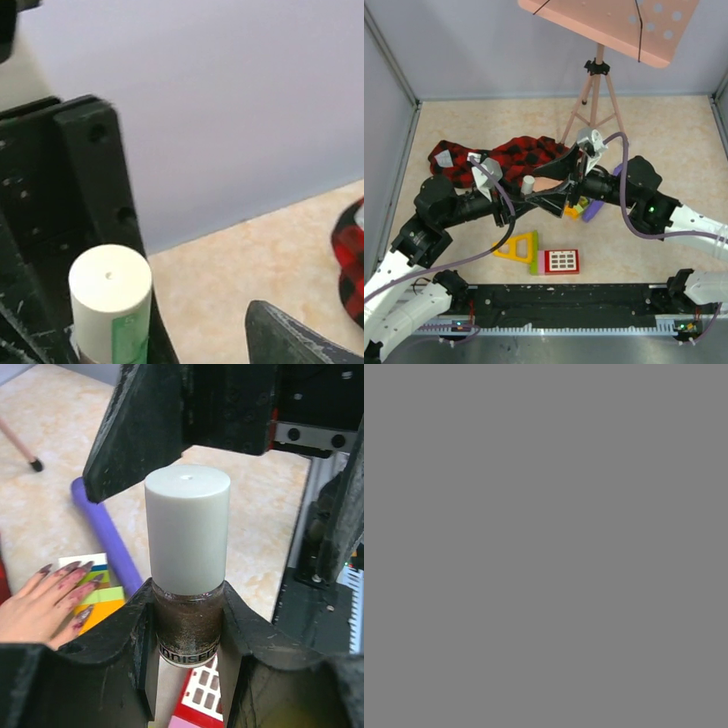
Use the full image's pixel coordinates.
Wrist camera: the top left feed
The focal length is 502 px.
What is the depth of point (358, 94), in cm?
70.6
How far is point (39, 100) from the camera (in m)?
0.190
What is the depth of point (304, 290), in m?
0.595
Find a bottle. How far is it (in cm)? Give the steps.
Position in the image: (110, 326)
Edges: (73, 325), (149, 325)
Apparent size = 149 - 73 = 76 px
True size ≈ 2.2 cm
Distance = focal length * true size / apparent size = 502 * 2.2 / 76 = 14.5 cm
